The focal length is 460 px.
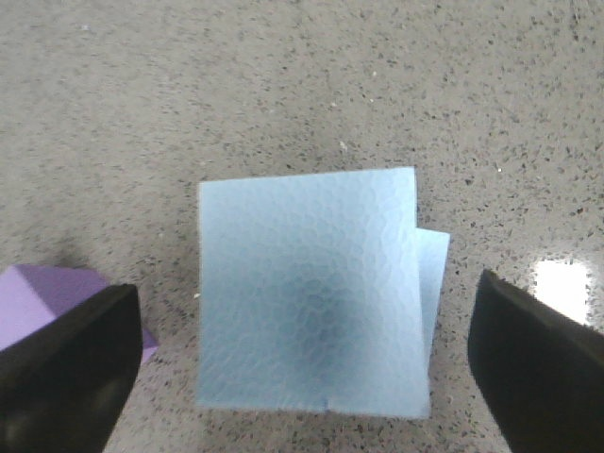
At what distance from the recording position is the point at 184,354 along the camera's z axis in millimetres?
247

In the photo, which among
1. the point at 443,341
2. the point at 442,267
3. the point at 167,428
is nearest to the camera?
the point at 442,267

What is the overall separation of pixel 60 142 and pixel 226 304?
22.6 cm

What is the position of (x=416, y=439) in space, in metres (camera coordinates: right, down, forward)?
(0.052, 0.107, 0.213)

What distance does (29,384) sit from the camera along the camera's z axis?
0.209 feet

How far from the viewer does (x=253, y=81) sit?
27.0 cm

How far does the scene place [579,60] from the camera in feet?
0.76

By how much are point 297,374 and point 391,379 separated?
2.2 cm

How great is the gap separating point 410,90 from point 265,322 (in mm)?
172

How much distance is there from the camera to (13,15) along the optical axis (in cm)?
32.4

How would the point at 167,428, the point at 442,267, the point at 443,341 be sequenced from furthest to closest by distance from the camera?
the point at 167,428 → the point at 443,341 → the point at 442,267

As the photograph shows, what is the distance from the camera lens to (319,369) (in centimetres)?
11.2

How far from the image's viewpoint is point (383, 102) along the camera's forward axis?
9.82 inches

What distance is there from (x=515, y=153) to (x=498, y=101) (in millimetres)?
28

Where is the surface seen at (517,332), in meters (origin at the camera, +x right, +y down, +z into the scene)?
(0.038, 0.023, 0.083)

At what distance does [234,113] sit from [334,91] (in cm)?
5.9

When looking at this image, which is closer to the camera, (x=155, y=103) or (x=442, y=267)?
(x=442, y=267)

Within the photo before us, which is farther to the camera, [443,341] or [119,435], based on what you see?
[119,435]

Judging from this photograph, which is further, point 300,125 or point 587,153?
point 300,125

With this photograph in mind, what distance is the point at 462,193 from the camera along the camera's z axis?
0.756ft

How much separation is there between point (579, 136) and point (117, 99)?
25.9cm

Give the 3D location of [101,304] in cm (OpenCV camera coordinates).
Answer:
(-3.7, 1.8, 8.6)

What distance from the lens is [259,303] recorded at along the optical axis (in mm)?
119
